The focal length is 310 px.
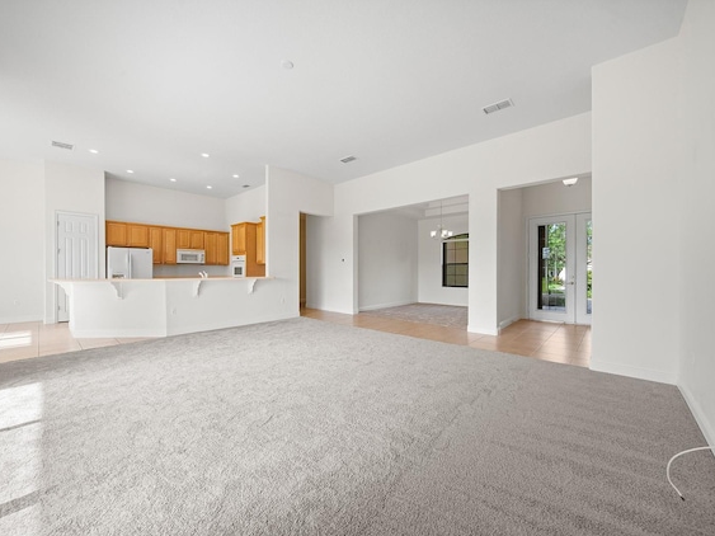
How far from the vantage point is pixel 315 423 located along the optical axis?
2136mm

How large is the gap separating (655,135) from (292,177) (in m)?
5.82

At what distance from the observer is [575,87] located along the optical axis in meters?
3.54

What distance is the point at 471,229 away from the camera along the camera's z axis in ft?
17.4

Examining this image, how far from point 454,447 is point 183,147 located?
235 inches

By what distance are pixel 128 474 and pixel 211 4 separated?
3.19 meters

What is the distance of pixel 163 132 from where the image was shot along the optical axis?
4.78 m

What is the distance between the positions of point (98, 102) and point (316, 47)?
9.82ft

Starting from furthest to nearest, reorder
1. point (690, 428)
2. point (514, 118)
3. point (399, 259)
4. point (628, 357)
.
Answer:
1. point (399, 259)
2. point (514, 118)
3. point (628, 357)
4. point (690, 428)

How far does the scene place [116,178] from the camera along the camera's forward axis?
7.33 meters

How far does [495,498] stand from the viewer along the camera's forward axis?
143 cm

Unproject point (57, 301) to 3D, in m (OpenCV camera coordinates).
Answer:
(-5.98, 0.67, 6.25)

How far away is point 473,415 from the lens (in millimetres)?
2243

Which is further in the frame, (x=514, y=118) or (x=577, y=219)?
(x=577, y=219)

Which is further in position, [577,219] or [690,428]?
[577,219]

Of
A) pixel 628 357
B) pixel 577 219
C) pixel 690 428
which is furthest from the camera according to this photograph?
pixel 577 219

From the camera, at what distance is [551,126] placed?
437 centimetres

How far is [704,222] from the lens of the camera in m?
2.14

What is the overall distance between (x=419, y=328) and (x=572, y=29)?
14.4ft

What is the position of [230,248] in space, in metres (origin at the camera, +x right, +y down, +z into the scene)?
(-3.63, -0.57, 8.91)

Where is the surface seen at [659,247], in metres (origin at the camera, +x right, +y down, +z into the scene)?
(2.84, -0.20, 2.90)

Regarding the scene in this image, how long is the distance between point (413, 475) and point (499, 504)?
0.40 metres

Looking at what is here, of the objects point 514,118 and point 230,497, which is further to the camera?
point 514,118
